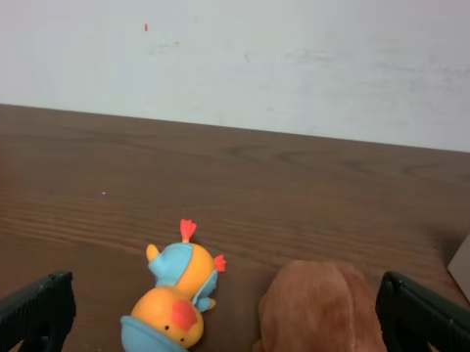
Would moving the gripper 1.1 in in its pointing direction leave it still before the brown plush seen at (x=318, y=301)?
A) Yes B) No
A
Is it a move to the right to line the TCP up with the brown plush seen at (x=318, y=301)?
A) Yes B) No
A
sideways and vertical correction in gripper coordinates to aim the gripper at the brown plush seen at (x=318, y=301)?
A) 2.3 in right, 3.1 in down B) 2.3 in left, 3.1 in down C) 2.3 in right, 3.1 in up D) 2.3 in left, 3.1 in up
A
